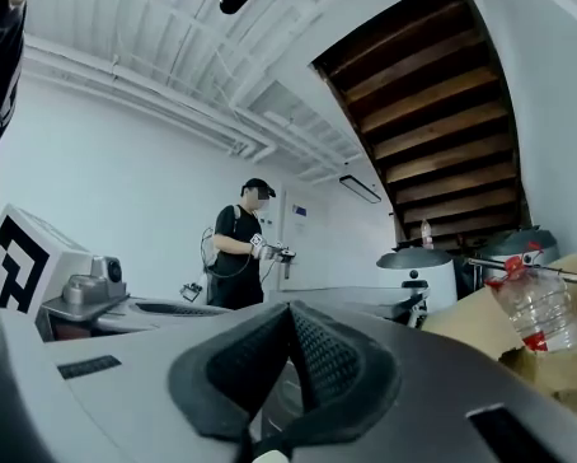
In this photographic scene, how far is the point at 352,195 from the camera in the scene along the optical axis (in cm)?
365.7

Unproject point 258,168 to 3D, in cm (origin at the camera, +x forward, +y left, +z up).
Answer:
(234.7, 38.8, 79.9)

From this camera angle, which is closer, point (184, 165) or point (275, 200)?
point (184, 165)

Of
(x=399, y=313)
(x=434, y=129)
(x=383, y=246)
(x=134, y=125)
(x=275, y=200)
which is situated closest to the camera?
(x=399, y=313)

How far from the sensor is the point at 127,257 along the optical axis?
4.561 feet

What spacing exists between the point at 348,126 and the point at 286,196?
1.241 metres

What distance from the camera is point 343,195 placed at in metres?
3.456

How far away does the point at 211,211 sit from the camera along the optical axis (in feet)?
6.304

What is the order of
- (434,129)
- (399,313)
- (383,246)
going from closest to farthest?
1. (399,313)
2. (434,129)
3. (383,246)

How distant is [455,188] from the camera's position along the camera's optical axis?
4.416 ft

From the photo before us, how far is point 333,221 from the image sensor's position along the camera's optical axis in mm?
3160

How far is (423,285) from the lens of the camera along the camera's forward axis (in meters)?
0.950

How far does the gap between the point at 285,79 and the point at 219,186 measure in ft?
4.163

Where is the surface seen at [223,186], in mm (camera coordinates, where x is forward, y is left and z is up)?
(2023, 728, 488)

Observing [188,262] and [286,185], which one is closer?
[188,262]

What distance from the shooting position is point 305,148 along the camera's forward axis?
2.036m

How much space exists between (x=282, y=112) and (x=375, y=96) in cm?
104.2

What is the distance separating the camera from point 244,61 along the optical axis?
1.215 metres

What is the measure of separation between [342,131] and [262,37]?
117.1 cm

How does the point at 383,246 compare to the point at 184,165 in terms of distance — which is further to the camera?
the point at 383,246

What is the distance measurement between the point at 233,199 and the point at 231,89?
1148mm

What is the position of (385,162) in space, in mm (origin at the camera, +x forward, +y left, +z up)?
(1588, -911, 630)

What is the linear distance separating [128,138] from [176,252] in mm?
1186
